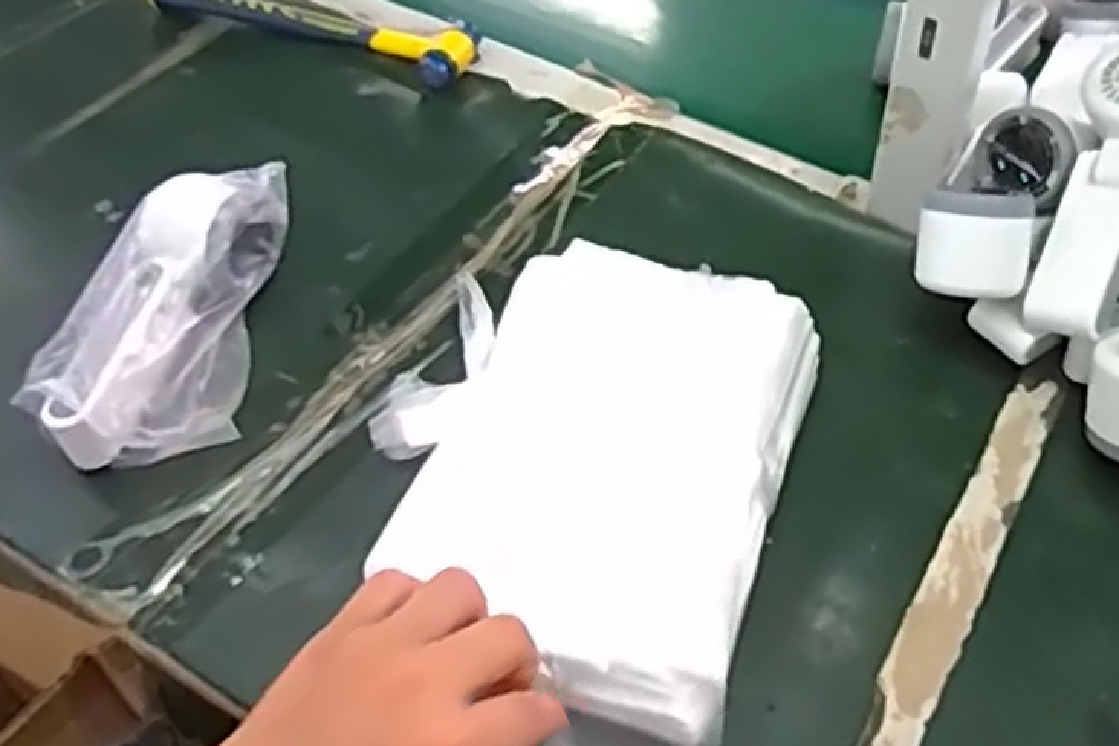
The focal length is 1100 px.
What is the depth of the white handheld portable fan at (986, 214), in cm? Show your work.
Opposite edges: (1030, 105), (951, 297)
Real size ≈ 11.3 cm
Size in pixels = √((1030 - 951)² + (297 - 105)²) = 208 px
Depth = focal length × real size / size in pixels = 1100 × 11.3 / 208 = 59.8 cm
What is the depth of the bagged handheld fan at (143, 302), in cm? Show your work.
Opposite edges: (286, 163), (77, 468)
Real size ≈ 19.3 cm
Size in pixels = √((286 - 77)² + (468 - 163)²) = 370 px
Depth = focal length × real size / size in pixels = 1100 × 19.3 / 370 = 57.4 cm
